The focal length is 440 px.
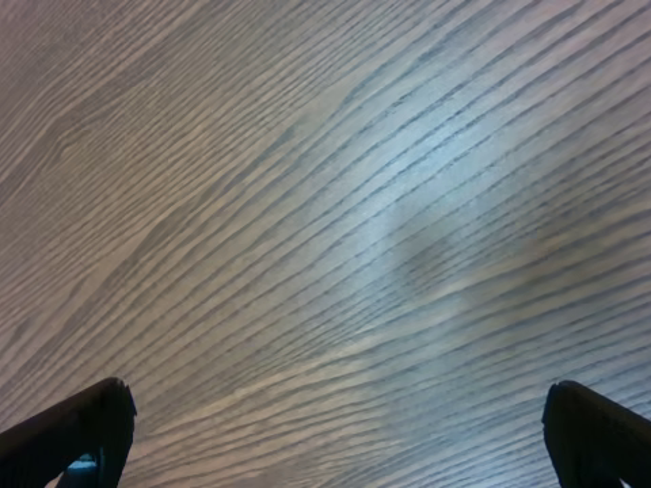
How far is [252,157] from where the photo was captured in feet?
0.856

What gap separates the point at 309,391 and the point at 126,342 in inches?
5.48

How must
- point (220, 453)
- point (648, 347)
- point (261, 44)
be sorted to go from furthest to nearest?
point (220, 453) → point (261, 44) → point (648, 347)

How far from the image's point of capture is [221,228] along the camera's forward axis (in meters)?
0.275

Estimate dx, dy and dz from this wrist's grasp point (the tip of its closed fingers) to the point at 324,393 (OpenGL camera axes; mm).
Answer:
(-3, -56, -170)

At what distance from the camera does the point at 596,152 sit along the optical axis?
0.200 m

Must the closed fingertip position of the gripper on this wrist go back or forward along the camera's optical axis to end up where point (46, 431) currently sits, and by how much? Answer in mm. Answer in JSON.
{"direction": "back", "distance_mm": 25}

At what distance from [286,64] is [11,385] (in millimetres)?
337

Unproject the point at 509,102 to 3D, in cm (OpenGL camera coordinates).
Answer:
(8.9, 6.9, -21.0)

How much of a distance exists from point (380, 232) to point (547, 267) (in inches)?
3.38

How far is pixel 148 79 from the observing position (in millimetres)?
279

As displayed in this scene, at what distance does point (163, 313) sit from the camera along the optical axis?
29.9 cm

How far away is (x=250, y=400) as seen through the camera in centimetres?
28.3

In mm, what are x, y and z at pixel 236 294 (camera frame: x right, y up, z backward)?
(-55, -32, -277)

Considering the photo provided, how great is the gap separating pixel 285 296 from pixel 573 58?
19.3 centimetres

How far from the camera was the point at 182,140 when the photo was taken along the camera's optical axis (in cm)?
27.6

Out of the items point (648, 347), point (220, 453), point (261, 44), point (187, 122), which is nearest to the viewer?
point (648, 347)

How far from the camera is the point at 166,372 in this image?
0.304m

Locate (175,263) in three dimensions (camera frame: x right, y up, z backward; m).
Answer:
(-0.098, -0.013, -0.290)

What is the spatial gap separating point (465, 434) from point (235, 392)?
14.4 cm

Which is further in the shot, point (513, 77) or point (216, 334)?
point (216, 334)

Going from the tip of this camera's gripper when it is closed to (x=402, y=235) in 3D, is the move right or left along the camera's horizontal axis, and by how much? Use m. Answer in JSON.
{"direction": "right", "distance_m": 0.039}

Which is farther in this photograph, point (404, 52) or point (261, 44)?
point (261, 44)

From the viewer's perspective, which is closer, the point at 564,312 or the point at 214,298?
the point at 564,312

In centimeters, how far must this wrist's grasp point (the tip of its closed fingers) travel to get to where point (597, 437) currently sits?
4.9

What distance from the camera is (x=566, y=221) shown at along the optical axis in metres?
0.208

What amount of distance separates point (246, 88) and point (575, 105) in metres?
0.174
